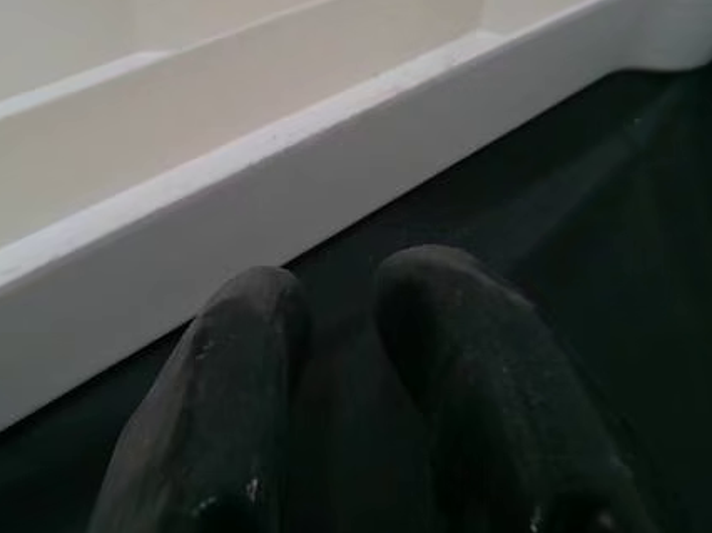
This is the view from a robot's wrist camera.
Tell me the distance from the viewpoint to the point at <701, 94>. Report lengths in inches.
Answer:
8.1
What's the distance from my viewpoint to the point at <632, 326>? Report lengths in inches.
Answer:
5.4
What distance is the point at <206, 318> from the camera at? Report lengths in inches.
Answer:
3.0
Which is farther away in this picture, the point at <620, 116> or the point at <254, 411>?
Answer:
point at <620, 116>
Which one is less deep in the scene, the point at <617, 299> or the point at <507, 321>?
Answer:
point at <507, 321>
